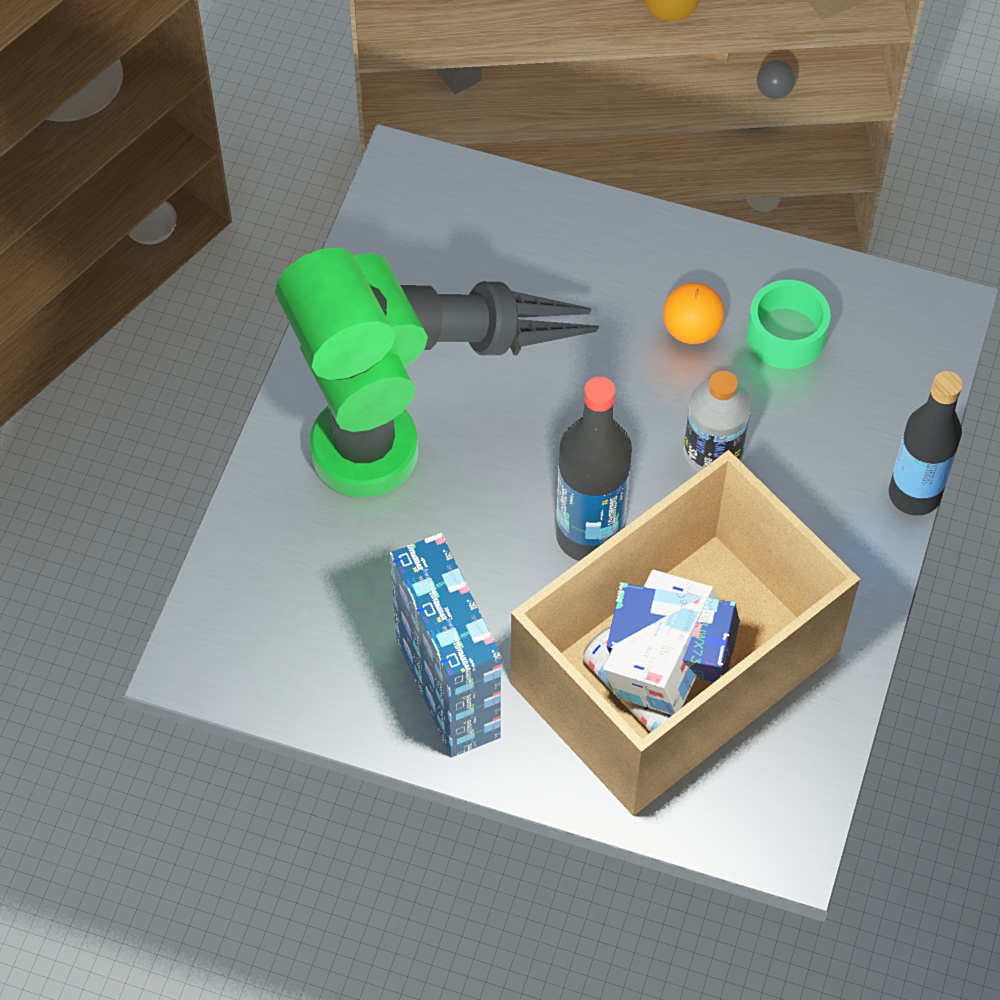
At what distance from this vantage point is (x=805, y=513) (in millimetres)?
2780

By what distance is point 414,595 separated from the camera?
2.500 meters

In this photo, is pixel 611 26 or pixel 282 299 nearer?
pixel 282 299

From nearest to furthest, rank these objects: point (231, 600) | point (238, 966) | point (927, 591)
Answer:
point (231, 600) → point (238, 966) → point (927, 591)

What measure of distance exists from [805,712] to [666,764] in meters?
0.198

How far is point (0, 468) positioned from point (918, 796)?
1.433 meters

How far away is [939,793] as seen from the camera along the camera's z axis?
346.4 cm

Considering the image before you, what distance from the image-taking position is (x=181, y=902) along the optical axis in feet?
11.096

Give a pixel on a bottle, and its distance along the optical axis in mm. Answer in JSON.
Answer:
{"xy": [928, 449], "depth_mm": 2657}

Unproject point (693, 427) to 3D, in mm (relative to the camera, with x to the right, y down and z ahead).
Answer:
(214, -80, 2742)

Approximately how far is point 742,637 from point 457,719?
0.349m

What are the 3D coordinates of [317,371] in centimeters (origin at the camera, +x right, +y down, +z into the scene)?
(-18.7, -13.1, 253.6)

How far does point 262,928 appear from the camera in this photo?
132.45 inches

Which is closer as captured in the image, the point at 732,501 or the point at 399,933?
the point at 732,501

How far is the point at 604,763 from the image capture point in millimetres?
2572

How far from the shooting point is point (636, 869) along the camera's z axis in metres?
3.407

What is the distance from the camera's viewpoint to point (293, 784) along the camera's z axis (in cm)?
346.8

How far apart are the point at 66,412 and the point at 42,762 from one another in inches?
22.68
